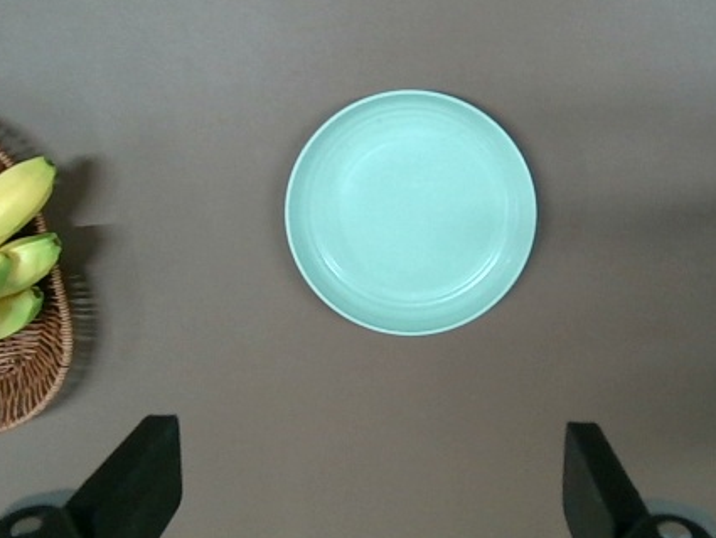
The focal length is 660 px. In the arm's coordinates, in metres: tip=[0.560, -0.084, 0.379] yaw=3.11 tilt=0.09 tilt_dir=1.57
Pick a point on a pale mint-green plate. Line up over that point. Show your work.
Pale mint-green plate: at (411, 199)
Where the gripper would land: (400, 204)
Offset right in the picture ~ 0.009 m
Offset up in the picture ~ 0.004 m
Picture right, in the arm's axes = (cos(yaw), sin(yaw)) = (cos(3.11), sin(3.11)) = (-1.000, 0.032)
Picture up, in the arm's axes = (-sin(yaw), cos(yaw)) = (-0.032, -1.000)
Move = offset right * picture right + offset up * picture up = 0.009 * (-1.000, 0.032) + 0.004 * (-0.032, -1.000) = (-0.009, -0.004) m
New position = tip + move = (0.560, -0.084) + (-0.009, -0.004) = (0.551, -0.088) m
Length of the move = sqrt((-0.009)**2 + (-0.004)**2) = 0.010 m
Lined up before the move (within 0.02 m)? 0.010 < 0.02, so yes
